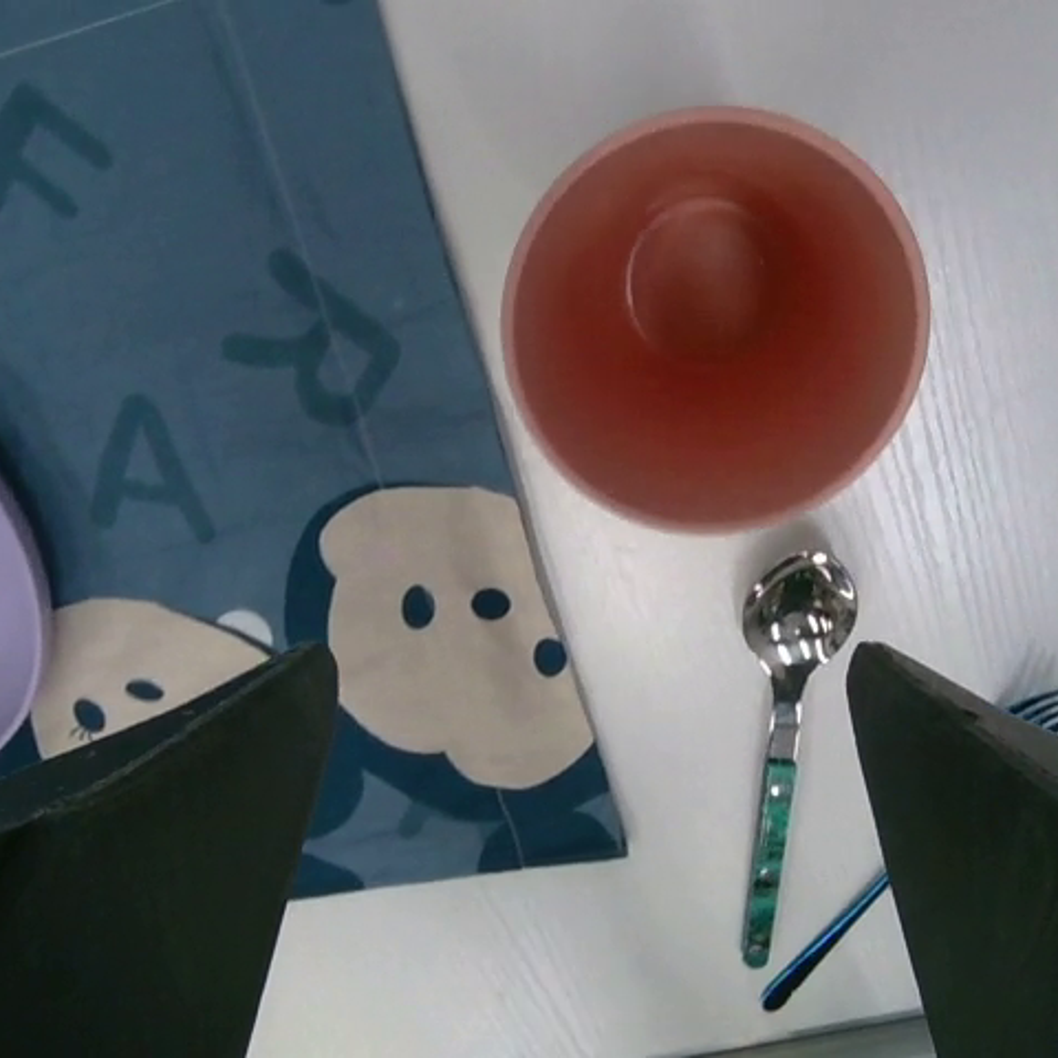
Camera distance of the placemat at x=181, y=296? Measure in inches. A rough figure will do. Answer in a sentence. The depth of the placemat at x=181, y=296 is 12 in.
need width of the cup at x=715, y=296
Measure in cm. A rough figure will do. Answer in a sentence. The true width of the cup at x=715, y=296 is 9 cm.
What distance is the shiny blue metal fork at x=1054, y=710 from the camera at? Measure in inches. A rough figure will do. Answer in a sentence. The distance from the camera to the shiny blue metal fork at x=1054, y=710 is 13 in.
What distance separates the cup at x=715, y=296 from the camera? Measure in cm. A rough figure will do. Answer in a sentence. The cup at x=715, y=296 has a depth from the camera of 30 cm.
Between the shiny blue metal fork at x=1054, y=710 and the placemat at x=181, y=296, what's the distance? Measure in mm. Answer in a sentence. The distance of the shiny blue metal fork at x=1054, y=710 from the placemat at x=181, y=296 is about 366 mm.
